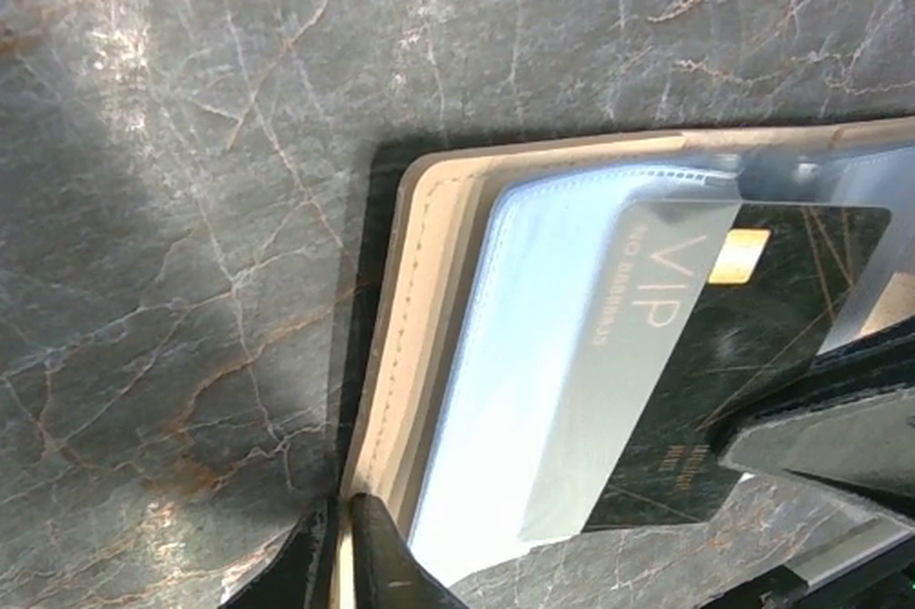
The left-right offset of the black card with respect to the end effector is 8.3 cm to the right.
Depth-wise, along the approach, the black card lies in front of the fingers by 3.2 cm.
